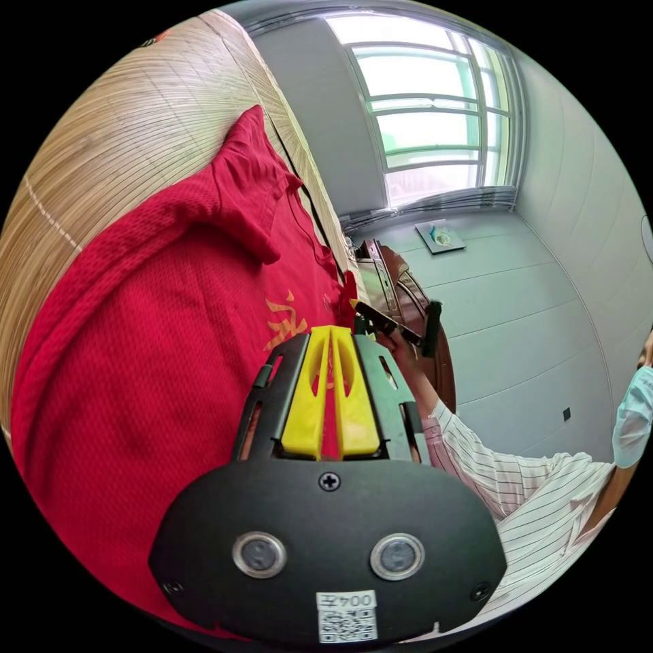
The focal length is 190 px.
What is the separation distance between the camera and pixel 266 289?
0.221m

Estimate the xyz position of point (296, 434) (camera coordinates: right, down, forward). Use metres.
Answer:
(-0.012, 0.038, 0.065)

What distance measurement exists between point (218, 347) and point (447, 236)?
3.102 m

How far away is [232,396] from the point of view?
0.126 metres

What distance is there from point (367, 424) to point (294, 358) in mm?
48

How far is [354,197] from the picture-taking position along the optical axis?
2.259 meters

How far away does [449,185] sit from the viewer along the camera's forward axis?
2.127m

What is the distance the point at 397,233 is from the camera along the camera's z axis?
2576mm

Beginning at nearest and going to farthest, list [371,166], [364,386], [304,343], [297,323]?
[364,386] < [304,343] < [297,323] < [371,166]

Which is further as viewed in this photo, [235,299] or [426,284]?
[426,284]

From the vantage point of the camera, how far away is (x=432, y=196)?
2.180m

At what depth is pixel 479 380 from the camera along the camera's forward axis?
1514 mm

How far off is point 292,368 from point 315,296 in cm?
29.2

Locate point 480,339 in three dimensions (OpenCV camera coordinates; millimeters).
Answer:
(1617, 82, 1660)

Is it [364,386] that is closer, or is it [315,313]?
[364,386]

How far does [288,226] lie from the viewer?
336 millimetres

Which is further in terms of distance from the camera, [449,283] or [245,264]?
[449,283]

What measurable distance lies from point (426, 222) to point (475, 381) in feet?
7.847

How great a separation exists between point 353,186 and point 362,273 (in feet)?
4.110

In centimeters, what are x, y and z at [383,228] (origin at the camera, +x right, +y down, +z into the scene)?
(84.7, -159.9, 264.3)

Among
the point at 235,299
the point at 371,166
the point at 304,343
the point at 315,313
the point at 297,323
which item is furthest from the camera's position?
the point at 371,166

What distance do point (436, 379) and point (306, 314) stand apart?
5.561ft

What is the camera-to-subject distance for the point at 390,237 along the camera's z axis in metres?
2.587
